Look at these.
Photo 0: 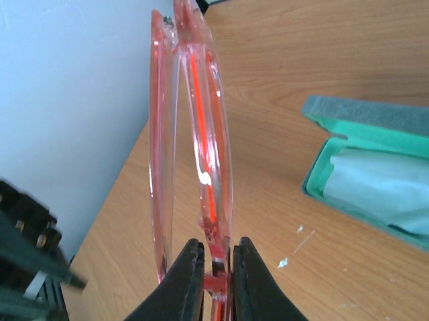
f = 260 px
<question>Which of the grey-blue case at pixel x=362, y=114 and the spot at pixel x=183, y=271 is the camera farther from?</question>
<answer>The grey-blue case at pixel x=362, y=114.</answer>
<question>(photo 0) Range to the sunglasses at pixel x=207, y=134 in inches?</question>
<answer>3.5in.</answer>
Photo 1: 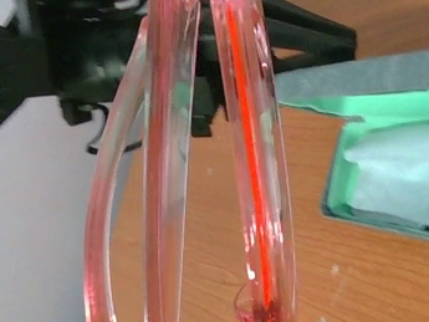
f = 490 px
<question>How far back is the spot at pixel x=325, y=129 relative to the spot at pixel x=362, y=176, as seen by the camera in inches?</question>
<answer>2.2in.</answer>
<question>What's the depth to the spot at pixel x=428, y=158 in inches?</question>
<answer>10.1in.</answer>
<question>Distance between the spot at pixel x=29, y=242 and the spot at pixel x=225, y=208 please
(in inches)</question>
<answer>14.4in.</answer>
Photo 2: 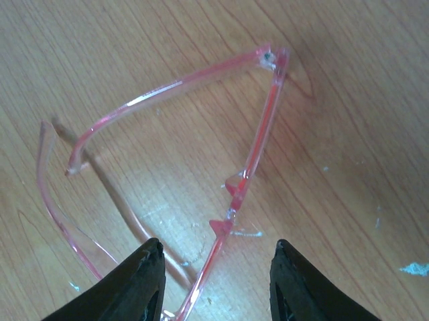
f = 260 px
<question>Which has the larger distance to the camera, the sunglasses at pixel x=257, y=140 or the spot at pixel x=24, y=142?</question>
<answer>The spot at pixel x=24, y=142.</answer>
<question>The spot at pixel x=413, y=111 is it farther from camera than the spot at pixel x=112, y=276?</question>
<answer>Yes.</answer>
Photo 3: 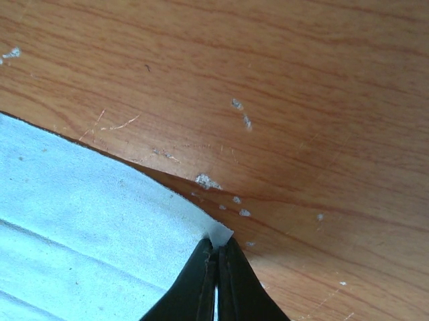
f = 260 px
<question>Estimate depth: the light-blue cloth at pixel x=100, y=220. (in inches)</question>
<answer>4.1in.</answer>
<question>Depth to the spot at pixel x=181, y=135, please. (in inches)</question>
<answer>3.3in.</answer>
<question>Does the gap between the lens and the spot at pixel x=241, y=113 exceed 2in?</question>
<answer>Yes.</answer>
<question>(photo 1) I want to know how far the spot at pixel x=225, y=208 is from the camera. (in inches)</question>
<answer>17.6in.</answer>
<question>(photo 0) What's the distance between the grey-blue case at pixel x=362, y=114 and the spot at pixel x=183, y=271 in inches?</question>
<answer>6.7in.</answer>
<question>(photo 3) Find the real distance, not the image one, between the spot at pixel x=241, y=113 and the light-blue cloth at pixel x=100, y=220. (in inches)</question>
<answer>2.8in.</answer>
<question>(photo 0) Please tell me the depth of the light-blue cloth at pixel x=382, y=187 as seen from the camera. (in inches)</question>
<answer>8.8in.</answer>
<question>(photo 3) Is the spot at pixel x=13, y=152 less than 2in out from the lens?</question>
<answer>No.</answer>
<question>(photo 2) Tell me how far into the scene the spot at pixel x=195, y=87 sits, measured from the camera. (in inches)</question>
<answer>5.9in.</answer>
